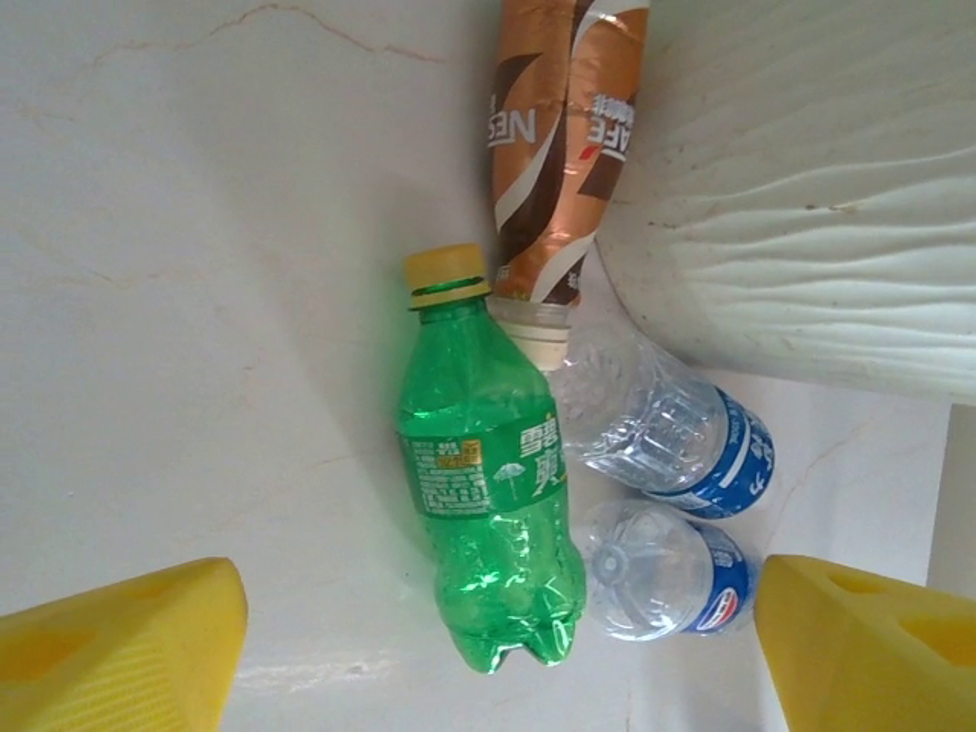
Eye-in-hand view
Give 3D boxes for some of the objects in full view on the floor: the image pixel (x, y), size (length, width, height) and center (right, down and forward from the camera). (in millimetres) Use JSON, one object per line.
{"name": "green plastic bottle", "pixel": [481, 443], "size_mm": [160, 49, 58], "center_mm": [-8, 37, 233]}

